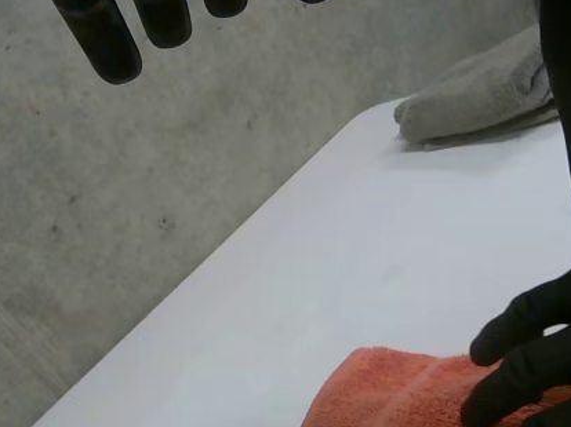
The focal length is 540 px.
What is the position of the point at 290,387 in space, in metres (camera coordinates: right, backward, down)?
(0.004, -0.410, 0.130)

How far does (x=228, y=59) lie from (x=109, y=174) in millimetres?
253

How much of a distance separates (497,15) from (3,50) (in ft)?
3.891

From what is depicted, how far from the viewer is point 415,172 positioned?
2.016 feet

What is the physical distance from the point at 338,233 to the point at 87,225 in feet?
0.978

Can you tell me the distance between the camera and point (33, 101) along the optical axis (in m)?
0.624

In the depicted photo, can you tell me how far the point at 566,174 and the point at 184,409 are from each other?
38.1 centimetres

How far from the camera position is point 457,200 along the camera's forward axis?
509mm

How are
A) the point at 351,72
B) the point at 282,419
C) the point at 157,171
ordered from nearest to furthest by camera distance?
1. the point at 282,419
2. the point at 157,171
3. the point at 351,72

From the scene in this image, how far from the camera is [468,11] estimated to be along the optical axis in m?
1.253

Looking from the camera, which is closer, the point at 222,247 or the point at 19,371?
the point at 19,371

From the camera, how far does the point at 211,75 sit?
77.9 cm

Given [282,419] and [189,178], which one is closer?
[282,419]

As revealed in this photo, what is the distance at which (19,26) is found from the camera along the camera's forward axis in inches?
24.34

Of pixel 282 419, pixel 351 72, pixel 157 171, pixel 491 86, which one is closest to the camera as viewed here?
pixel 282 419

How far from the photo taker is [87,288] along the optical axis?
650mm

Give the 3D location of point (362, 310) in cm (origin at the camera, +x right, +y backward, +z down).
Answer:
(6.3, -44.4, 7.9)

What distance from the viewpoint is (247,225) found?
0.780m

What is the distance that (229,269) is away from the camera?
2.213ft

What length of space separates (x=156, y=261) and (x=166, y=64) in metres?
0.263

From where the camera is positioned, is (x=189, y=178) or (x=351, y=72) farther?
(x=351, y=72)

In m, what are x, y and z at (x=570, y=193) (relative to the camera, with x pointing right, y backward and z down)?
(0.232, -0.424, -0.016)

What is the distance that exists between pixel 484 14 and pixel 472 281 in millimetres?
1124
